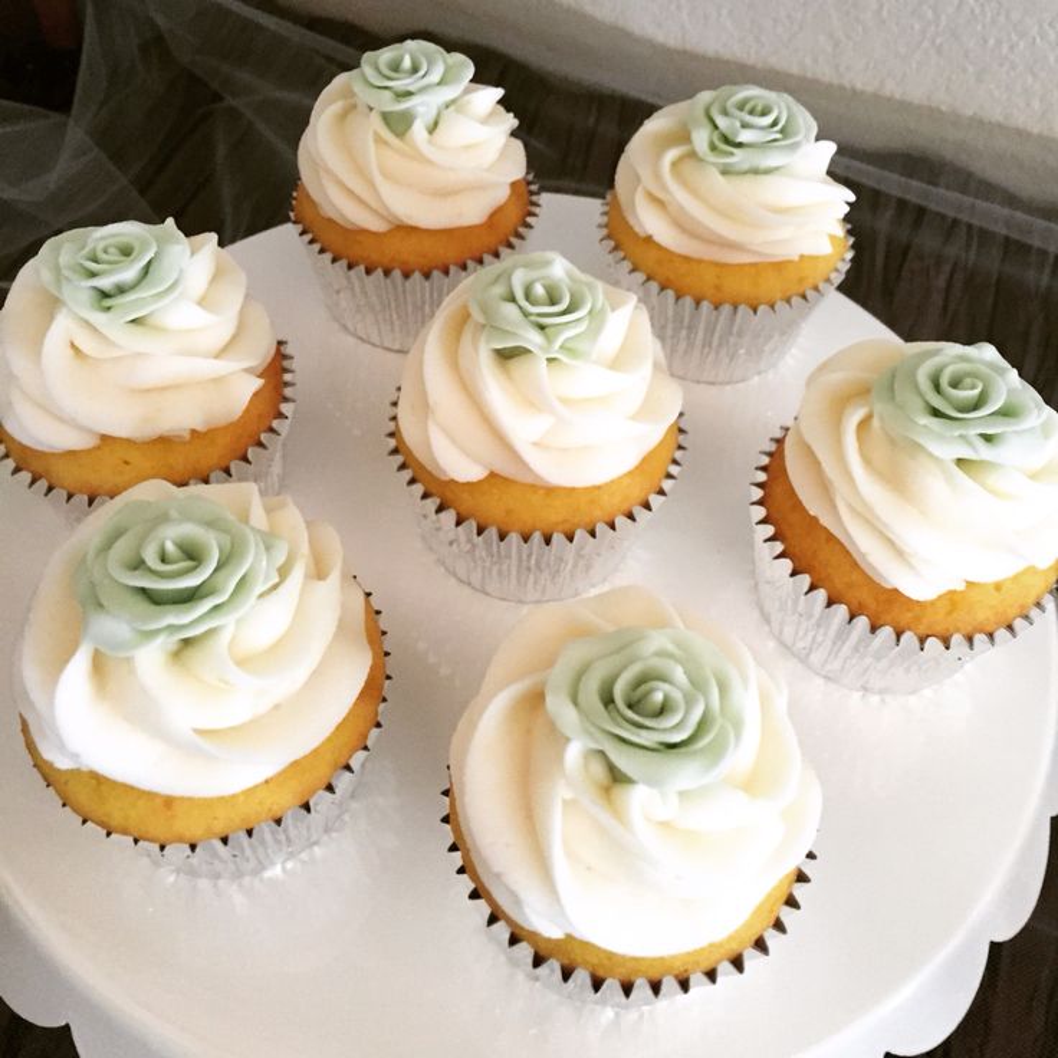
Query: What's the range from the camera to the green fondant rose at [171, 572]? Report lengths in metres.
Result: 0.306 m.
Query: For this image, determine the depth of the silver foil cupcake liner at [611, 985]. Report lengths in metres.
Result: 0.313 m.
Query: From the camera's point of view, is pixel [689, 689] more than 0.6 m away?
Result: No.
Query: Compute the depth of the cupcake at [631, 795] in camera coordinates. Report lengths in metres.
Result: 0.295 m.
